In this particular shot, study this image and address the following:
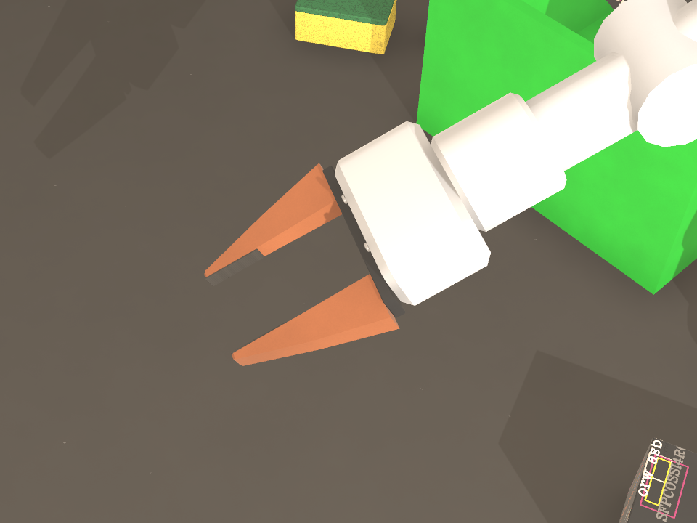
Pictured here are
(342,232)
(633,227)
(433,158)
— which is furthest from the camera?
(342,232)

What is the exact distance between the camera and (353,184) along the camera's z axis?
0.564m

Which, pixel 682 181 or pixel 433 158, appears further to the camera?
pixel 682 181

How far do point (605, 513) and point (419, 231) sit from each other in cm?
29.0

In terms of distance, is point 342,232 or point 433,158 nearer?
point 433,158

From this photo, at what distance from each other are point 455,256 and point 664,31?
0.149 meters

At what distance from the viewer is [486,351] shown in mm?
801

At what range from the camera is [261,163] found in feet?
3.033

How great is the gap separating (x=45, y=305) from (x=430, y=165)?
1.268ft

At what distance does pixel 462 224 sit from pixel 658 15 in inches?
5.59

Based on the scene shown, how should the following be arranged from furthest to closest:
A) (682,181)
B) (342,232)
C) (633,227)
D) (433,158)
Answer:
(342,232) > (633,227) > (682,181) > (433,158)

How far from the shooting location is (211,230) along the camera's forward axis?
34.30 inches

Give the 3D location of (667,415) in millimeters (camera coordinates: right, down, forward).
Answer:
(226, 109, 769)

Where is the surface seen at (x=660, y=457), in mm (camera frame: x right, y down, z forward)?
(192, 121, 667)

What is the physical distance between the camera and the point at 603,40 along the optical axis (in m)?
0.554

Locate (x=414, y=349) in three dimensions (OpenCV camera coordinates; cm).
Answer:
(4.9, 6.5, 80.0)

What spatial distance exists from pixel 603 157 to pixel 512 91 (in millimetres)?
91

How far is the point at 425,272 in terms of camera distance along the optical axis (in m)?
0.534

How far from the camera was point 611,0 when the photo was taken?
888 millimetres

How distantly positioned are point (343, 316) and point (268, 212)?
86mm

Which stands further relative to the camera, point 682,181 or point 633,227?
point 633,227

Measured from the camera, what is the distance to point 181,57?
1.015 m

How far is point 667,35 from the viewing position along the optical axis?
0.525 m
